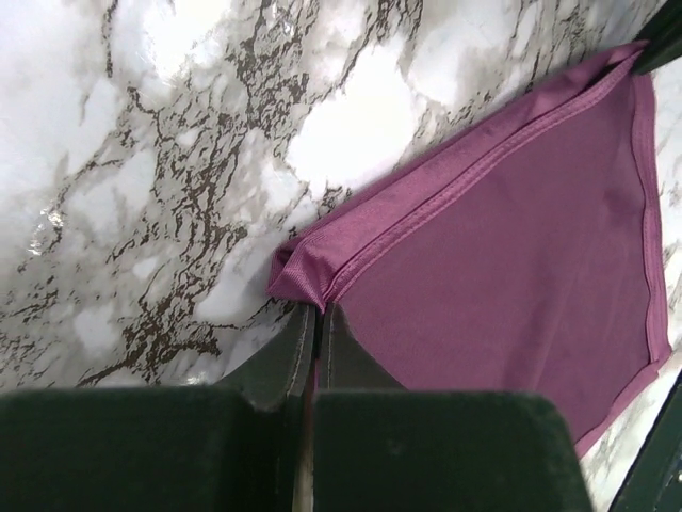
**Question:** Calculate the distance from the point at (579, 370) to the point at (555, 61).
A: 25.7 cm
B: 18.0 cm
**Answer:** B

**Question:** Find the difference in distance from the camera, the point at (407, 239) versus the point at (148, 342).
A: 2.4 cm
B: 3.6 cm
C: 5.4 cm
**Answer:** B

**Question:** The point at (265, 315) is how far from the camera?
A: 38.7 cm
B: 15.1 cm
C: 24.1 cm
D: 61.9 cm
**Answer:** B

